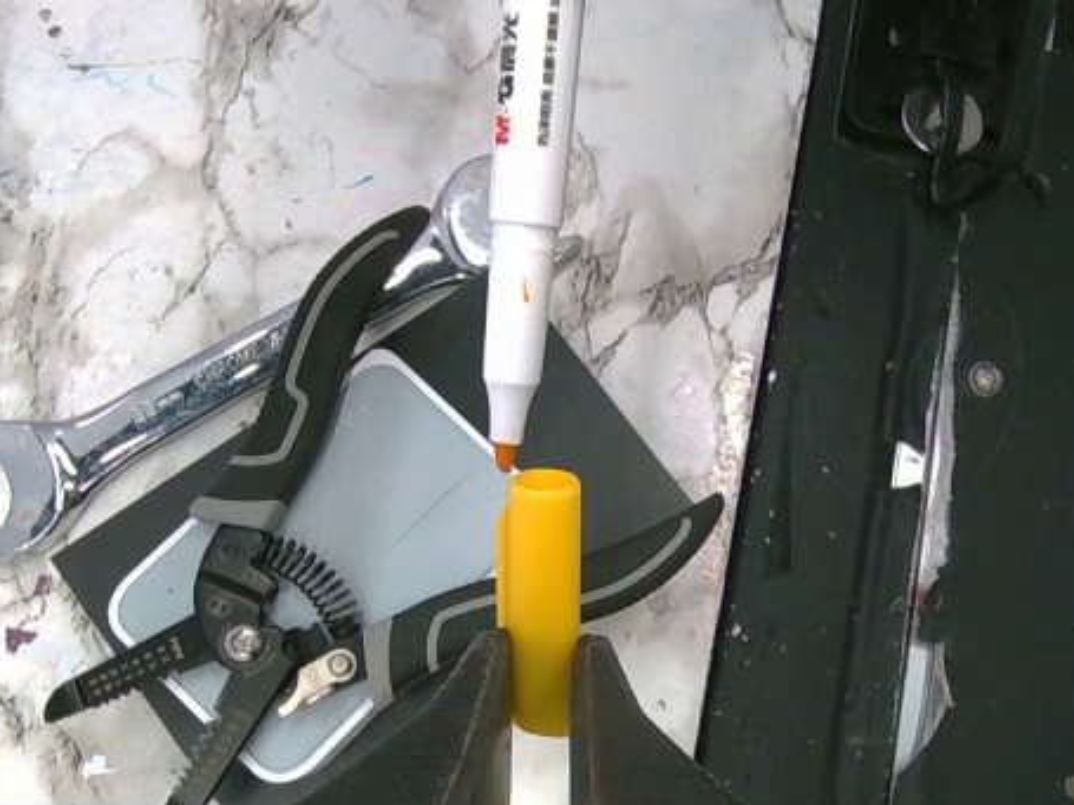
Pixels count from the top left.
how long is the yellow cap at 541,522

Looks like 4.1 cm.

How much jaw opening does the yellow cap at 541,522 require?

Close to 1.2 cm.

Say how far the silver wrench at 53,463 is from the yellow cap at 541,522.

approx 21.3 cm

The yellow cap at 541,522 and the silver wrench at 53,463: which one is nearer to the camera?

The yellow cap is closest.

How far does the camera sit from the white marker at 541,55?

That's 11.1 cm.

